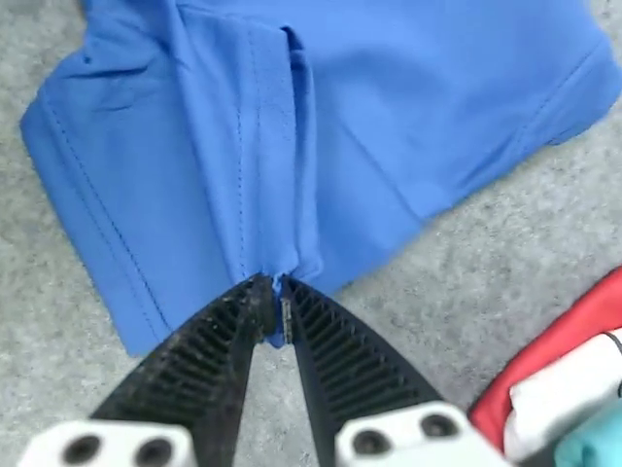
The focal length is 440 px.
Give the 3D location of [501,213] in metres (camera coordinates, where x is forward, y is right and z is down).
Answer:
(0.216, 0.096, -0.007)

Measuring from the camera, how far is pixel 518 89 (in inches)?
7.43

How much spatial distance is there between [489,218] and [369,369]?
146 millimetres

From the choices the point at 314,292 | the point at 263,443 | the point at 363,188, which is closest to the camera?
the point at 314,292

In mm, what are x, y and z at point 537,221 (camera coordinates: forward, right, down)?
(221, 116, -3)

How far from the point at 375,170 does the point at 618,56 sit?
0.468ft

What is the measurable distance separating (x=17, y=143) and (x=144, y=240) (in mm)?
58

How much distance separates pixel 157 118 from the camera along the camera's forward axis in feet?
0.569

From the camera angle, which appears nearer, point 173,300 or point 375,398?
point 375,398

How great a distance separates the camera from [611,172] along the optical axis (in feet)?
0.742

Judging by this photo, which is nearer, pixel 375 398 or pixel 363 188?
pixel 375 398

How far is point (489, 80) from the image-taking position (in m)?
0.186

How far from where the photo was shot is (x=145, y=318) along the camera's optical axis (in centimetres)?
18.5

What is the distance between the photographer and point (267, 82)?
16.0 cm

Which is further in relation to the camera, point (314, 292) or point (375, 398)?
point (314, 292)

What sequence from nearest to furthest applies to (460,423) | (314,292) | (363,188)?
(460,423)
(314,292)
(363,188)

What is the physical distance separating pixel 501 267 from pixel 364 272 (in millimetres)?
72

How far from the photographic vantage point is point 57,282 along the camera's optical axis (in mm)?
176

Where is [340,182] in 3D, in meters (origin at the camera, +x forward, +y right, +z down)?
(0.180, 0.014, -0.018)

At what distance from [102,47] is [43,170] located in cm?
5.1

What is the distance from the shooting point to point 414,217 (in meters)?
0.186

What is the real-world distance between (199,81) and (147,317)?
98mm

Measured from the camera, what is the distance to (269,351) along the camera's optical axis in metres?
0.200
